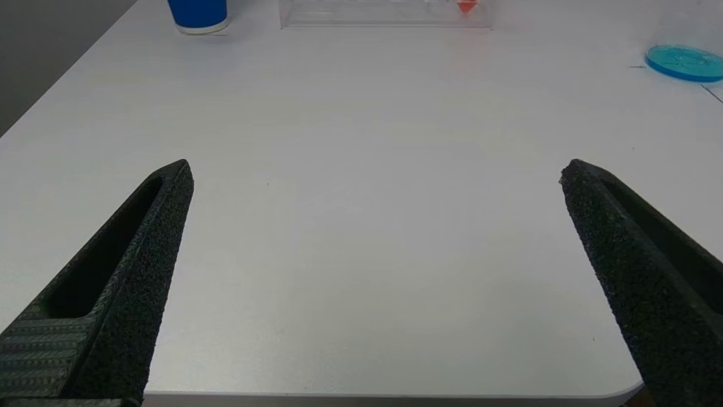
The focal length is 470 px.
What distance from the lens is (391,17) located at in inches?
21.14

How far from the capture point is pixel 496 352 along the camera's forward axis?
23.2cm

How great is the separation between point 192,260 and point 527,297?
188mm

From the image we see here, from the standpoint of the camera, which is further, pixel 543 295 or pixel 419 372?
pixel 543 295

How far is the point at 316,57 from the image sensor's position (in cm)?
46.7

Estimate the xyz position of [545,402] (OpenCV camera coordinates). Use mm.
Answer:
(82, 89, 217)

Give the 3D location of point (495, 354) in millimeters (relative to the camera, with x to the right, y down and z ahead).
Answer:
(65, 73, 232)

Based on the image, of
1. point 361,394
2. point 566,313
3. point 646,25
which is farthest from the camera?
point 646,25

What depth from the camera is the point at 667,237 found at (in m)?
0.093

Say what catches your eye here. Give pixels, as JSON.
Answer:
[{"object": "beaker", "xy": [696, 36]}]

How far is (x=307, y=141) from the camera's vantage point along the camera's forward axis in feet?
1.184

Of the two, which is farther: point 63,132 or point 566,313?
point 63,132

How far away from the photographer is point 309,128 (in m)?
0.373

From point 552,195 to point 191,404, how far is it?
9.85 inches

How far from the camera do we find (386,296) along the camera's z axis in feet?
0.840

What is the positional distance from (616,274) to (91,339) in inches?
3.92

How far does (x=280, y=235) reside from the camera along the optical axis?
288 millimetres

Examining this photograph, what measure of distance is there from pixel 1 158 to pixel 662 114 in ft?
1.721
